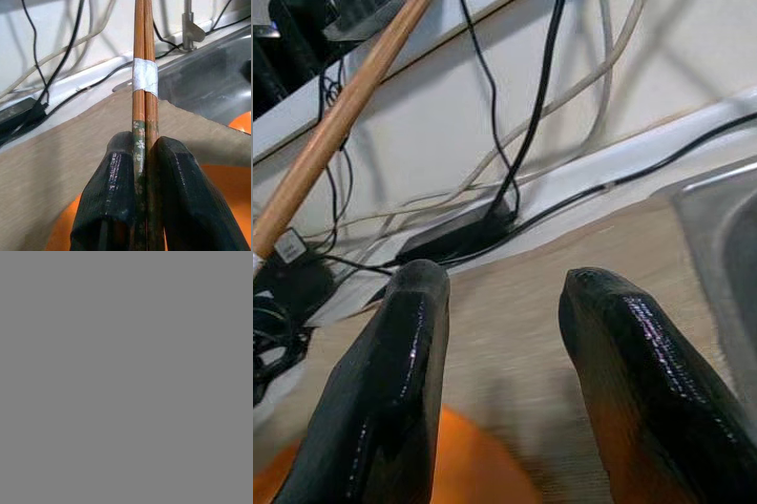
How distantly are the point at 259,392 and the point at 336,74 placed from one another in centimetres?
33.7

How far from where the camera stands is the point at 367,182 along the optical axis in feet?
1.738

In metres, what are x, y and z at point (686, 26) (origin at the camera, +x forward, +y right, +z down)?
(0.379, 0.161, -0.200)

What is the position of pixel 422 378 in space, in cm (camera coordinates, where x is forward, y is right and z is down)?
(6.1, -1.2, 1.9)

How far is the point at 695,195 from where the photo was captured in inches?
13.20

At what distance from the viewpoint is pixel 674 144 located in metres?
0.414

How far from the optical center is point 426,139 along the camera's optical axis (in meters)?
0.480

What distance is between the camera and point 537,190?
0.468 m

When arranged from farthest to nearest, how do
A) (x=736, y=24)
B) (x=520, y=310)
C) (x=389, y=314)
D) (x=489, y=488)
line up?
1. (x=736, y=24)
2. (x=520, y=310)
3. (x=489, y=488)
4. (x=389, y=314)

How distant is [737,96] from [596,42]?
0.458 ft

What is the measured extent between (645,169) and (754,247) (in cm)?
15.3

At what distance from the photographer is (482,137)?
0.463 m

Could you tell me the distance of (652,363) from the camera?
6.4 cm

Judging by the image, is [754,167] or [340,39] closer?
[754,167]

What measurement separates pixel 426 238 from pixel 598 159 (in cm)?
20.9

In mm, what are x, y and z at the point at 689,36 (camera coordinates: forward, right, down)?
(382, 165, -193)

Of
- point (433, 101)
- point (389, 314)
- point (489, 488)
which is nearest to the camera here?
point (389, 314)

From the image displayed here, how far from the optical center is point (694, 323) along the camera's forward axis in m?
0.206

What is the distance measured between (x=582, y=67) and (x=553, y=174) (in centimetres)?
11.1

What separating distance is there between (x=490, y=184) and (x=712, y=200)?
230mm

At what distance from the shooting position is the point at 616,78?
0.404 m

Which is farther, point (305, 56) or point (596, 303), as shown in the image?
point (305, 56)

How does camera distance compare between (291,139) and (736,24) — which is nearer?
(736,24)
